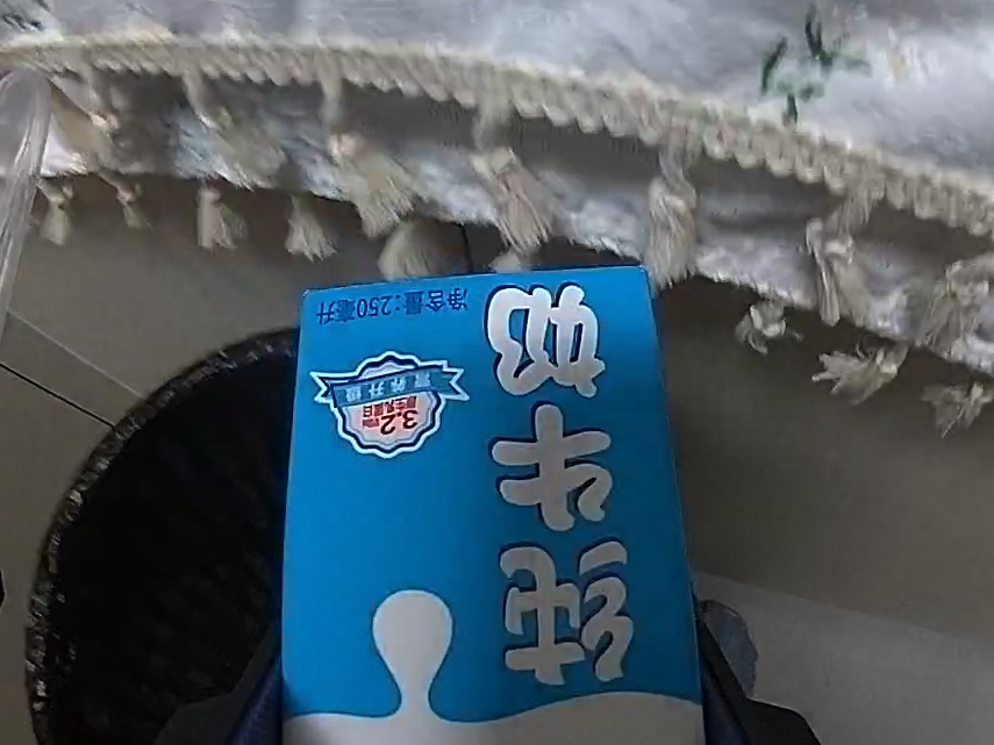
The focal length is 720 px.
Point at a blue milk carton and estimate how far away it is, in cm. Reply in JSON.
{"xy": [494, 725], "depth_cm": 9.8}
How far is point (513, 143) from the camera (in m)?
0.115
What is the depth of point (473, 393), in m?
0.117
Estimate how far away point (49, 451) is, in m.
0.597
